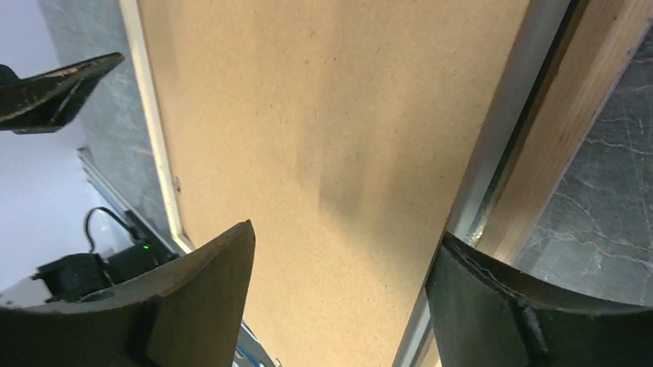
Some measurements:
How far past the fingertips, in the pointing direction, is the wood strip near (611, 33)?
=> Approximately 2.1cm
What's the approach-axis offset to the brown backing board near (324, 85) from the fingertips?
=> Approximately 5.8cm
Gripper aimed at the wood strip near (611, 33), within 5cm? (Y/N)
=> N
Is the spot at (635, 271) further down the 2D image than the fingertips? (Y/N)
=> Y
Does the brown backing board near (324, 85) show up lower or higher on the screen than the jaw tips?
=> Higher
